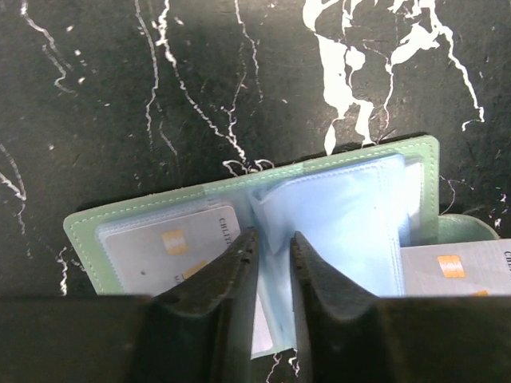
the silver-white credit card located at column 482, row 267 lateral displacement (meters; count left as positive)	-0.09
